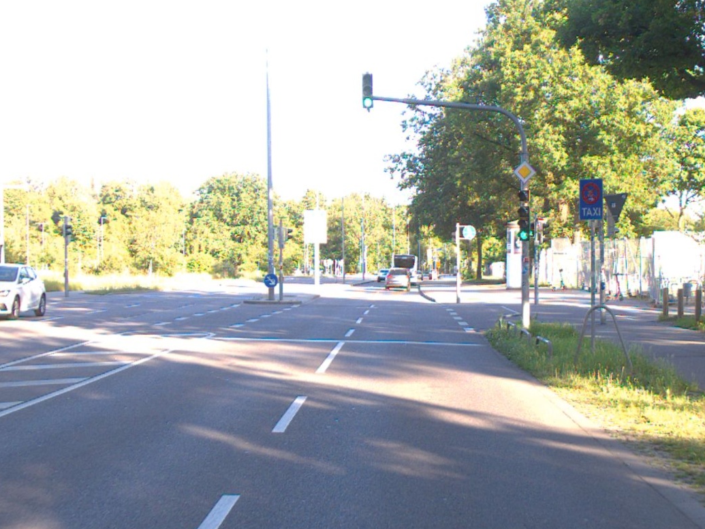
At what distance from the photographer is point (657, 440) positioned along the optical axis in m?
10.00

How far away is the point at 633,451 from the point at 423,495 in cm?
267

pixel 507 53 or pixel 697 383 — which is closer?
pixel 697 383

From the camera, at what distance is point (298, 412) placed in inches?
471

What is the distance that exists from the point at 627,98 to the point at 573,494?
6570 centimetres

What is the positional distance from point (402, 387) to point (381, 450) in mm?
5030

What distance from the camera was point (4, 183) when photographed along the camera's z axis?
203ft

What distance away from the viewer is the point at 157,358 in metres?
18.1

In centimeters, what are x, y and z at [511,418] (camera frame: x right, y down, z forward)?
(169, 157, 1161)

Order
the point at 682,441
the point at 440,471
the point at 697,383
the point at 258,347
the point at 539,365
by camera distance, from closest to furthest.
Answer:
the point at 440,471 → the point at 682,441 → the point at 697,383 → the point at 539,365 → the point at 258,347

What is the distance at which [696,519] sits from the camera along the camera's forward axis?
6914mm

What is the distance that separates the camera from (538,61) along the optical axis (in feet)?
238

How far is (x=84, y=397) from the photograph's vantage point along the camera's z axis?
13.0 meters

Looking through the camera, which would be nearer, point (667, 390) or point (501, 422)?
point (501, 422)

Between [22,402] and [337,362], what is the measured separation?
21.6 ft

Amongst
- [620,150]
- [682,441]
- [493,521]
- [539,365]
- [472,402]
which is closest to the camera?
[493,521]

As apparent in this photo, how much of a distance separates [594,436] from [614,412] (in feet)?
5.43

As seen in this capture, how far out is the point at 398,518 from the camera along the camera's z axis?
681 cm

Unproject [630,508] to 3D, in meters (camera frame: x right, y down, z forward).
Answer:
(1.84, 1.54, 7.18)

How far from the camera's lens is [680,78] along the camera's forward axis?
93.4 feet

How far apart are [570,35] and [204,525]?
941 inches

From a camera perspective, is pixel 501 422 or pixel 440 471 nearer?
pixel 440 471

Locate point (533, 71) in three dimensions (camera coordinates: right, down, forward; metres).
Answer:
(11.84, -12.01, 71.70)
